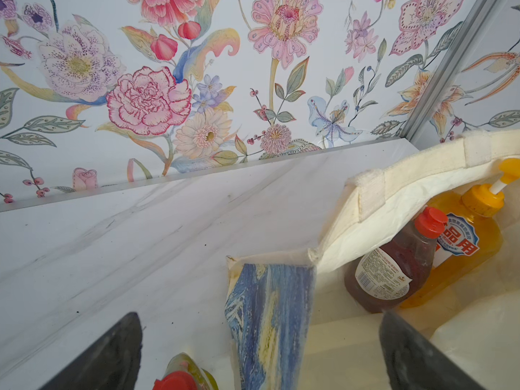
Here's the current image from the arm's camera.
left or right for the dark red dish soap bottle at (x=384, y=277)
Right.
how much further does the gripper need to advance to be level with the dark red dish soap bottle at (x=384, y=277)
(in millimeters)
186 millimeters.
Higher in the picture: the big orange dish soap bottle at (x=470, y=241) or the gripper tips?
The big orange dish soap bottle at (x=470, y=241).
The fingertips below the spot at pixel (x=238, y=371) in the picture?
No.
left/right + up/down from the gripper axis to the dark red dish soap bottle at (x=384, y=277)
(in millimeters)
Right: 170 millimeters, down: 166 millimeters.
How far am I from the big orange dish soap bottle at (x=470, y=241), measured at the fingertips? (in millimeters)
305 millimeters.
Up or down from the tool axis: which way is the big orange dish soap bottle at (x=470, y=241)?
Down.
